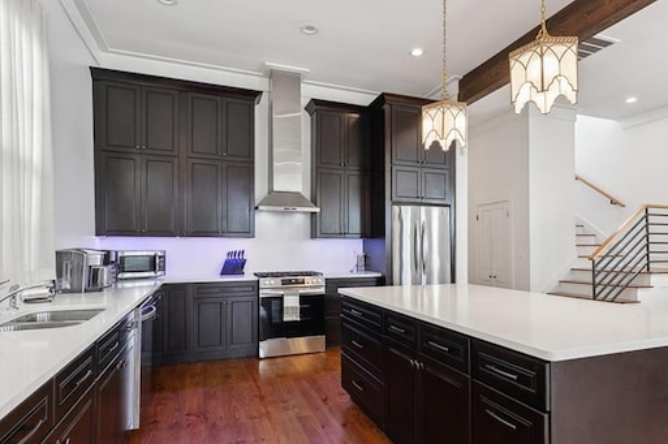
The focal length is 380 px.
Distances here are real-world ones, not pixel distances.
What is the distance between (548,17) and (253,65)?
3.36m

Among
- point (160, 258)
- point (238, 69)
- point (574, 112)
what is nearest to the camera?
point (160, 258)

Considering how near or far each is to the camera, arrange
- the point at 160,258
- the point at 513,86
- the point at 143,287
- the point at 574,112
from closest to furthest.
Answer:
the point at 513,86 < the point at 143,287 < the point at 160,258 < the point at 574,112

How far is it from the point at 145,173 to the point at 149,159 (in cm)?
17

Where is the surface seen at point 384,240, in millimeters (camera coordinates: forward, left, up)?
(4883, -661, -239)

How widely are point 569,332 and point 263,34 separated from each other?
4.02 meters

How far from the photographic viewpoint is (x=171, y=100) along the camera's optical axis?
456 cm

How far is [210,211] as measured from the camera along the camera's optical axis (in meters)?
4.65

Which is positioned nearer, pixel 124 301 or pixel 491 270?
pixel 124 301

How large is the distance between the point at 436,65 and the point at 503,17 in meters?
1.14

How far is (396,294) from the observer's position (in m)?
2.71

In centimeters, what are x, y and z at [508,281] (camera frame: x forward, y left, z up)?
(624, -293, -101)

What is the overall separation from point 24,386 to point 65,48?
3532 mm

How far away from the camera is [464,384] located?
172cm

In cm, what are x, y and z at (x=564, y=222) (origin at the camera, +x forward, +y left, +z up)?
(608, -378, 0)

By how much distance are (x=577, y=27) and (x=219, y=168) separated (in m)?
3.99

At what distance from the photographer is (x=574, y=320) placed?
5.73 feet

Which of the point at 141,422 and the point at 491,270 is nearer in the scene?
the point at 141,422

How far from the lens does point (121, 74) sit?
436 centimetres

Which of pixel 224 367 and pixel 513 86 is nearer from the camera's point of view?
pixel 513 86

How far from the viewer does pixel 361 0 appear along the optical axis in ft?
11.7

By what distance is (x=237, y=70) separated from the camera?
5086 mm

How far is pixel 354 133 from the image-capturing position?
5.24m
